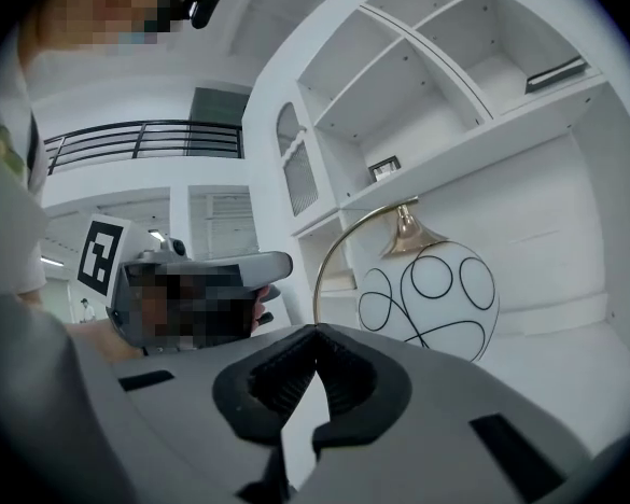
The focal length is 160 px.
what is distance of the spot at pixel <451, 273> to the camera
Measure in centimetres. Round it. Digits only.
44
Along the viewing direction, how far away is the spot at pixel <180, 149> in centimetres? Round it. Digits only.
220
please estimate depth for the spot at pixel <299, 181>
Measure in centimetres. Round it. Digits only.
61
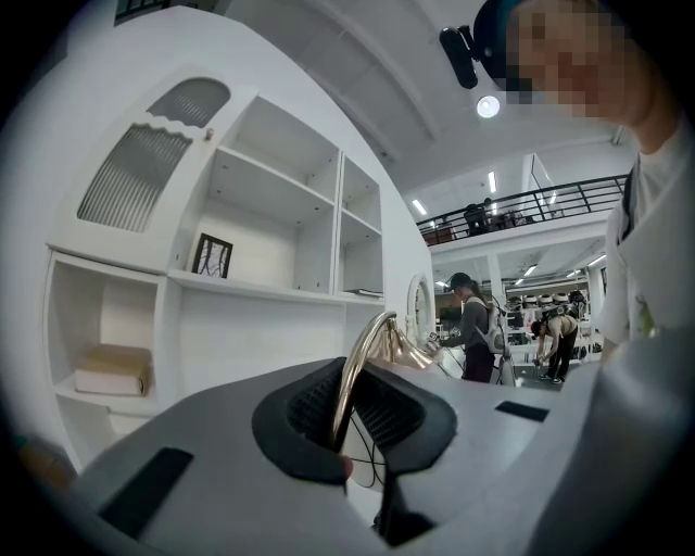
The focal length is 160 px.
what is distance of the spot at pixel <387, 153> to the camera
Measure in centimetres. Round it. Digits only.
431
Along the viewing direction, how far away is the spot at pixel <273, 268> in centimetres? Round it. Digits only.
61
please estimate depth for the spot at pixel <440, 207>
Measure in centimetres. Round it. Digits only.
545
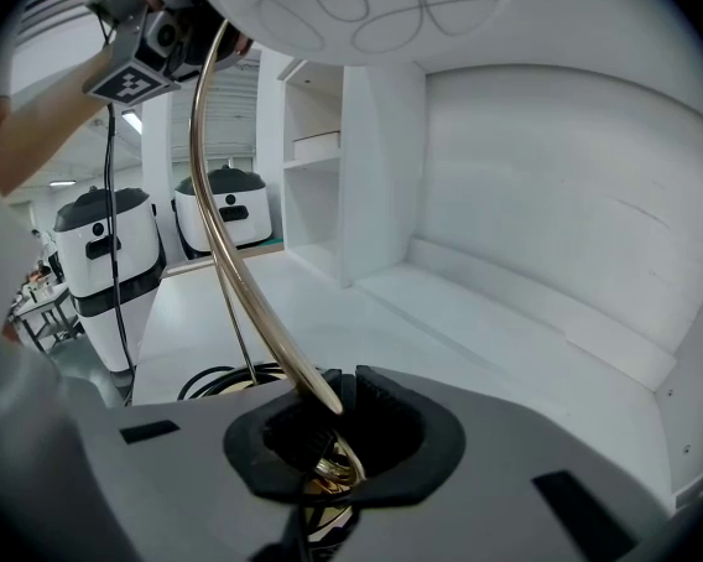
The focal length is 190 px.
what is distance of the spot at pixel <350, 233> to the camera
Measure in centimetres. Round it. Digits only.
34
Along the viewing direction, how far away is the spot at pixel <213, 130> in centimetres? Round it. Digits only.
288
please estimate depth for the spot at pixel <499, 265>
Measure in centimetres. Round it. Digits only.
34
